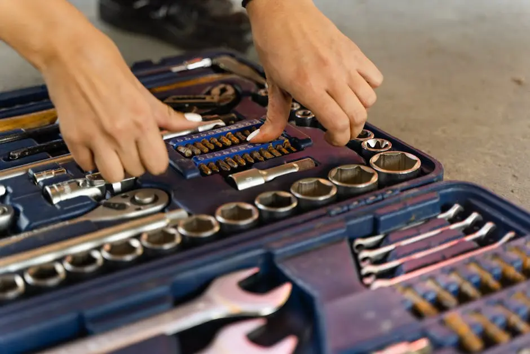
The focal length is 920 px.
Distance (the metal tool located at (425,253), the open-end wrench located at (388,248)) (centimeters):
2.5
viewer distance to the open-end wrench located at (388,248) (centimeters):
63.5
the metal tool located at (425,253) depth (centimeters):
63.0
